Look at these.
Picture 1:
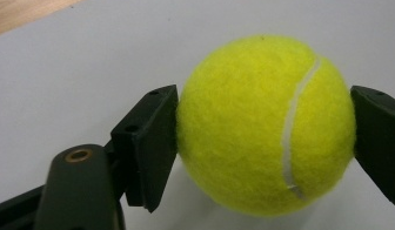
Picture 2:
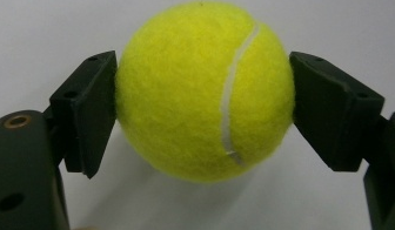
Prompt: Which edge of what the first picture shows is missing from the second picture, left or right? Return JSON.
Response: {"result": "left"}

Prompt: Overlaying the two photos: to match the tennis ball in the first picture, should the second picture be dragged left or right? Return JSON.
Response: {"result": "right"}

